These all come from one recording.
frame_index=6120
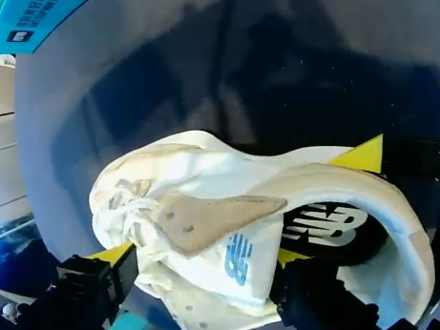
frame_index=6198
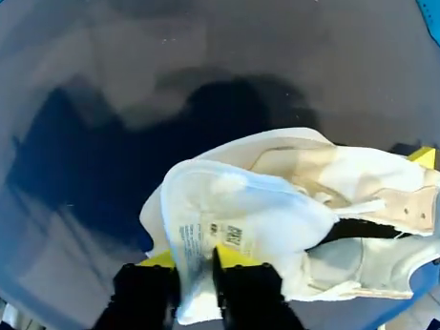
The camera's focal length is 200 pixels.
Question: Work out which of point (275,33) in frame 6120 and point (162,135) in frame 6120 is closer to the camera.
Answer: Point (275,33) in frame 6120 sits closer.

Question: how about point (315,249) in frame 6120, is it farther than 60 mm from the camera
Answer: Yep.

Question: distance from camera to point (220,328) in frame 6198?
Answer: The camera is 191 mm from point (220,328) in frame 6198.

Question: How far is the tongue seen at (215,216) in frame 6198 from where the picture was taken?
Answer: It's about 112 mm away.

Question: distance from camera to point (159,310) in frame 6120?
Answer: Estimated at 293 mm.

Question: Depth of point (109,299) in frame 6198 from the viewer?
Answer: Roughly 175 mm.

